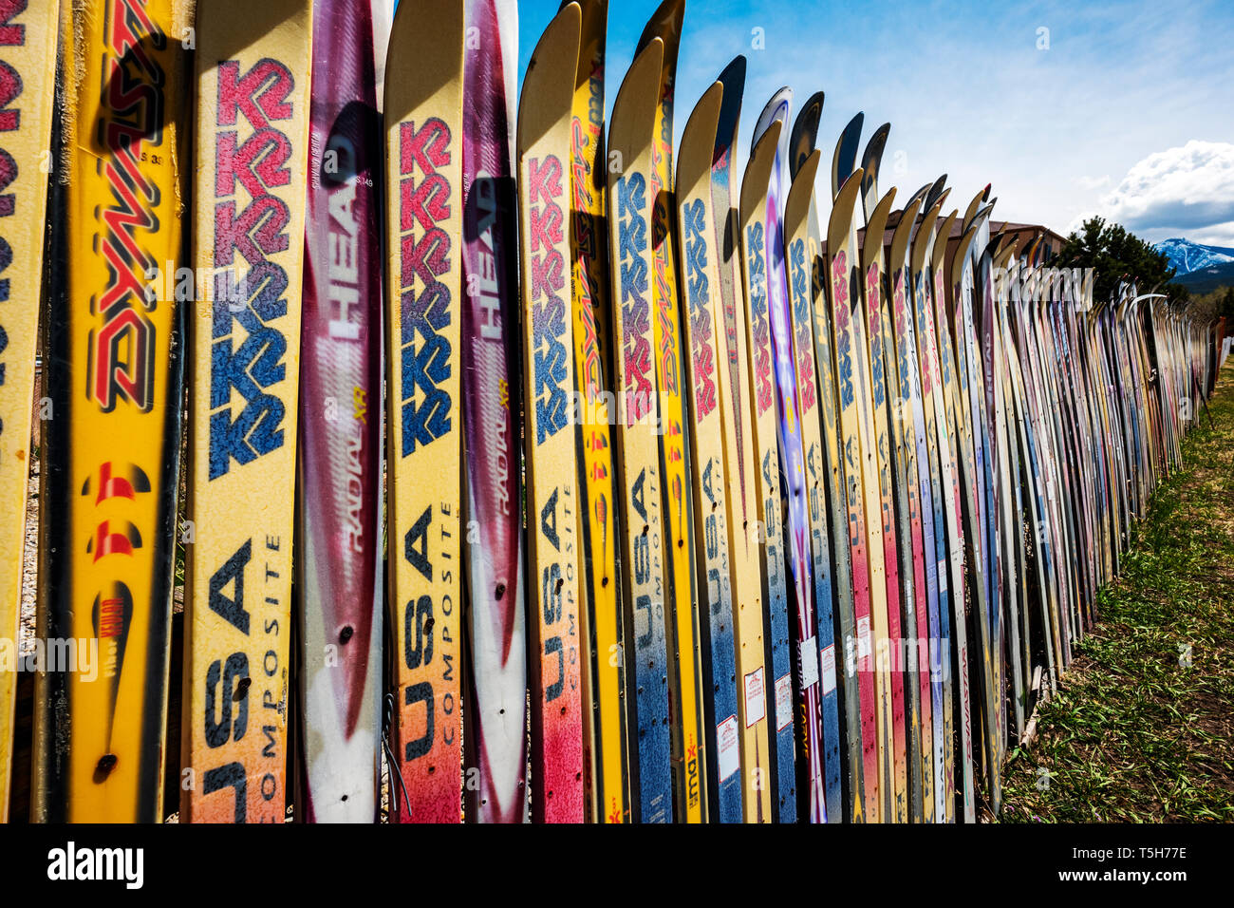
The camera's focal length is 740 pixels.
From the lens, the ski at (638, 427) is about one hundred thirteen centimetres away.
